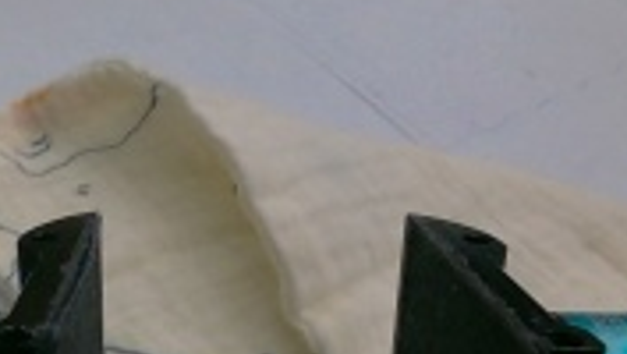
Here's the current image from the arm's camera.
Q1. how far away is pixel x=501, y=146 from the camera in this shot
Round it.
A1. 25 centimetres

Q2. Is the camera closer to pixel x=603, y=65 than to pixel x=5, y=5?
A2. No

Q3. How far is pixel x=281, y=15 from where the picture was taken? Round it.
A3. 28 centimetres

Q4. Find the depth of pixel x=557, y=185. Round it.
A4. 24 centimetres

